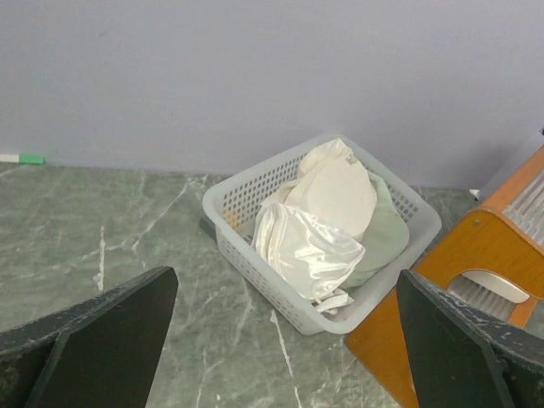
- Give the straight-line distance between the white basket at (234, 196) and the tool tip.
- Distance from the claw tips to the white basket at (234, 196) is estimated at 44.8 cm.
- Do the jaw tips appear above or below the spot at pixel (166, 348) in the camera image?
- The jaw tips appear above the spot at pixel (166, 348) in the camera image.
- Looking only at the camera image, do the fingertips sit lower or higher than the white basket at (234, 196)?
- In the camera image, the fingertips appear lower than the white basket at (234, 196).
